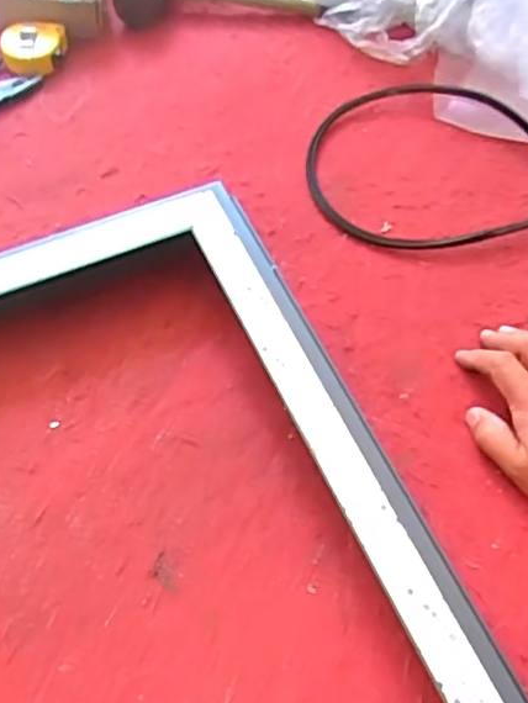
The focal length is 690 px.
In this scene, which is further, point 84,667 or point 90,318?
point 90,318

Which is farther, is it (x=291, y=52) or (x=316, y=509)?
(x=291, y=52)

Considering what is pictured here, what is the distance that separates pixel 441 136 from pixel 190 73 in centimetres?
29.6

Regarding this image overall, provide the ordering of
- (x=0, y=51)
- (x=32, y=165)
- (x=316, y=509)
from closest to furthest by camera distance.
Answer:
1. (x=316, y=509)
2. (x=32, y=165)
3. (x=0, y=51)

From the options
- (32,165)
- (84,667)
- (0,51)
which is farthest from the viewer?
(0,51)

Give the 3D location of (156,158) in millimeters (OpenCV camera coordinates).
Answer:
(-116, -206, 743)

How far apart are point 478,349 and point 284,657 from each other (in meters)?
0.309

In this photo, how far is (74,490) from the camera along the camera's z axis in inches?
21.75

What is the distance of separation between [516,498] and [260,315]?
0.839ft

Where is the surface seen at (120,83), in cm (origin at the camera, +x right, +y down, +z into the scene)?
(-16.8, -31.2, 81.3)

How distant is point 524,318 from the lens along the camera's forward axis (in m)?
0.655

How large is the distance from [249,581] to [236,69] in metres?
0.605

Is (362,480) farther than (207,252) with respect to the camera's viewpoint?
No

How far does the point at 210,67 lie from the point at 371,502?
1.911 ft

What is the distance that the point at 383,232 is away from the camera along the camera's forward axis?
709mm

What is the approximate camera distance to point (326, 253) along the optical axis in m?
0.694

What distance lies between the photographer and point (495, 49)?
80.4 cm

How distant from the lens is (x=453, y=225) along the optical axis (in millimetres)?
711

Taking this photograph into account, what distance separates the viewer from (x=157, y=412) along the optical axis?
590mm

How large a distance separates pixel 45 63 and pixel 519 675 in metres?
0.790

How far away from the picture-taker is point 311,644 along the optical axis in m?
0.496

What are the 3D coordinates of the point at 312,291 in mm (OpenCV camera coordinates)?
(46, -57, 666)

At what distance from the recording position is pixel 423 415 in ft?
1.962
